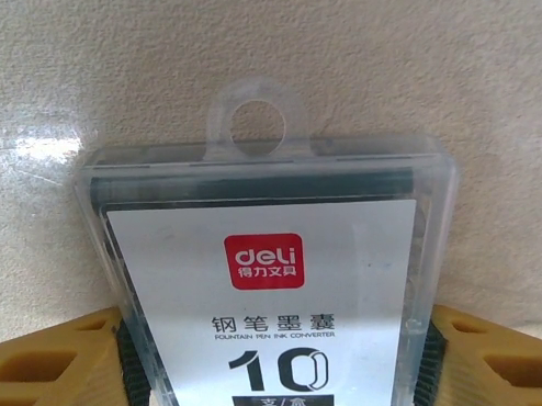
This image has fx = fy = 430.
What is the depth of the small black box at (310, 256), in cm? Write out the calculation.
True size: about 5.6 cm
Edge pixels: (101, 258), (442, 255)
Size in pixels = sqrt((442 - 101)^2 + (258 - 255)^2) = 341 px
Depth = focal length * true size / size in pixels = 430 * 5.6 / 341 = 7.1 cm
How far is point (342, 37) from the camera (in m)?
0.062
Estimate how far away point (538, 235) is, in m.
0.082
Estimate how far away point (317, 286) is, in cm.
7.1
